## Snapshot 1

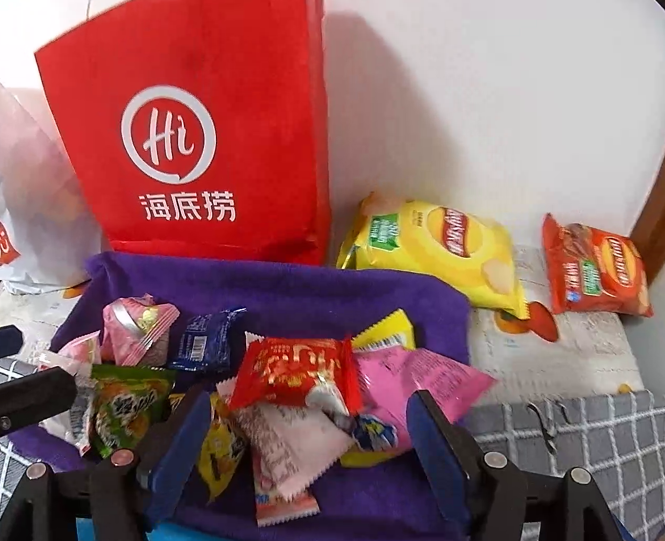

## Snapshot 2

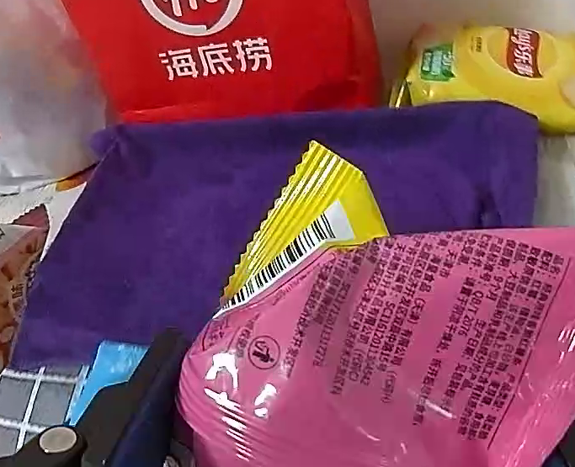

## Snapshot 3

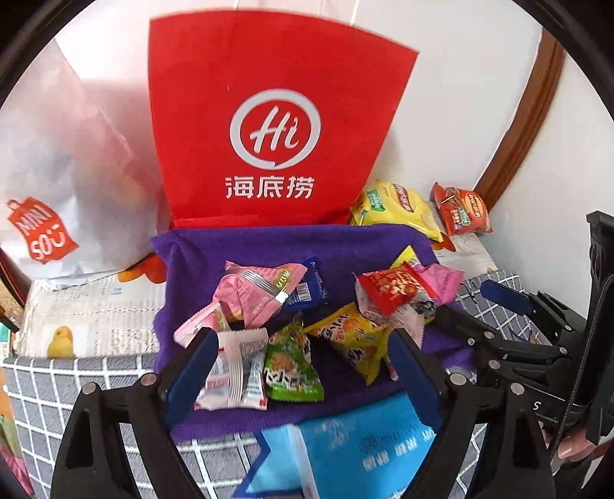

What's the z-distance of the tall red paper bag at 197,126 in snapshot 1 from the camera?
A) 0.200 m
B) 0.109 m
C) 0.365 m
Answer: A) 0.200 m
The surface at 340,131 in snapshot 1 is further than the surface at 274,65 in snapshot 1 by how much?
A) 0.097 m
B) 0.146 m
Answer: B) 0.146 m
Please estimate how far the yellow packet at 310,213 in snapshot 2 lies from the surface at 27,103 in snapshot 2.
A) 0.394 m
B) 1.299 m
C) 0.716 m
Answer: A) 0.394 m
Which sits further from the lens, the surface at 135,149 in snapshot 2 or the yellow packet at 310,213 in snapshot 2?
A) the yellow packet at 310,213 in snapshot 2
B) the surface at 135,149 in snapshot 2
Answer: B) the surface at 135,149 in snapshot 2
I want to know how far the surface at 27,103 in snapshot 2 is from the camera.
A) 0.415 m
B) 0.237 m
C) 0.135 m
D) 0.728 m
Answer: A) 0.415 m
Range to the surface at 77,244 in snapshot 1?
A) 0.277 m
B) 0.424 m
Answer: A) 0.277 m
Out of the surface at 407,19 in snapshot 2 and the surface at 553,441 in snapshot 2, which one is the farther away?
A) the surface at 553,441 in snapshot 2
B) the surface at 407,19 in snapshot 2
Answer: B) the surface at 407,19 in snapshot 2
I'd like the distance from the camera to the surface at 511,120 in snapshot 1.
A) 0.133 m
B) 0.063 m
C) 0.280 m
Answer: C) 0.280 m
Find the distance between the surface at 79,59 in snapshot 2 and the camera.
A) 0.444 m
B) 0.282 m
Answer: A) 0.444 m
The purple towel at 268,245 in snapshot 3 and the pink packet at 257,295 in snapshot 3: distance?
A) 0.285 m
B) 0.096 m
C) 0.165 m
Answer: B) 0.096 m
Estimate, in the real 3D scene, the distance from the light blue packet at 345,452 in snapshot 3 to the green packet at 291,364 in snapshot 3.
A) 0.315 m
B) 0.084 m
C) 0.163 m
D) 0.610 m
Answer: B) 0.084 m
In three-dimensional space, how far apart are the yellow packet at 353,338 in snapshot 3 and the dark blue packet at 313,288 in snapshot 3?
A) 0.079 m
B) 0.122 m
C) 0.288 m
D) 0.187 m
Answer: A) 0.079 m
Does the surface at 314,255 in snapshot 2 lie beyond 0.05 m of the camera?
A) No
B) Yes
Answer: B) Yes
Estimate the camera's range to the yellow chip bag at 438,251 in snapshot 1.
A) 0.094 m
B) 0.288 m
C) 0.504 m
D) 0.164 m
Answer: B) 0.288 m
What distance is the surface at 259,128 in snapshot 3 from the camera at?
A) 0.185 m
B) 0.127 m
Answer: A) 0.185 m
